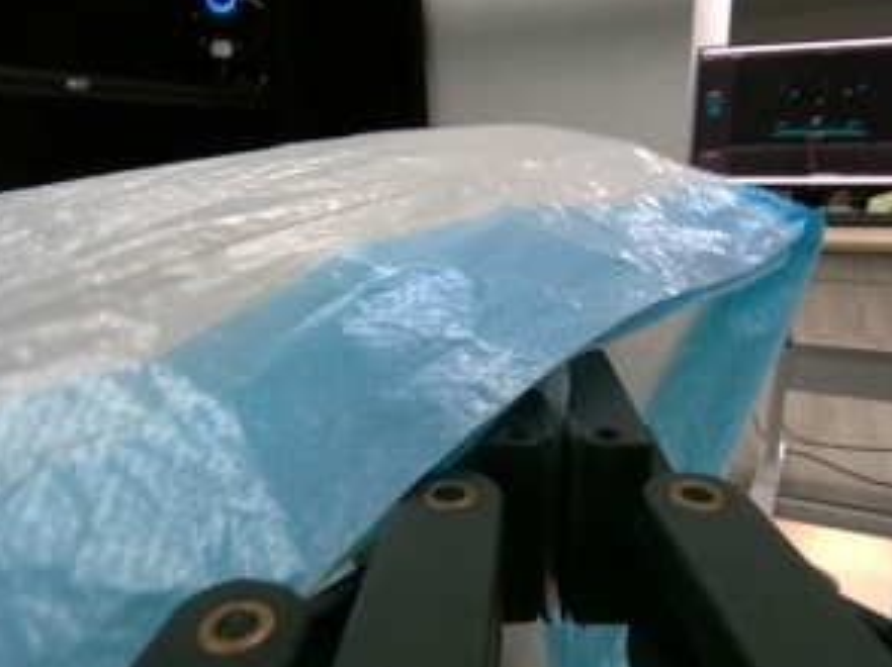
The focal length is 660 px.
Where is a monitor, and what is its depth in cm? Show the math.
Location: (832, 113)
Opposite edges: (831, 43), (831, 183)
Apparent span = 183 - 43 = 140 px
Physical span ≈ 32.9 cm
Distance from the camera = focal length · physical span / apparent span = 660 · 32.9 / 140 = 155.1 cm
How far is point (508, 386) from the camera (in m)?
0.086
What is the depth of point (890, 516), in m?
1.671
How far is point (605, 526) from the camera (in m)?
0.079
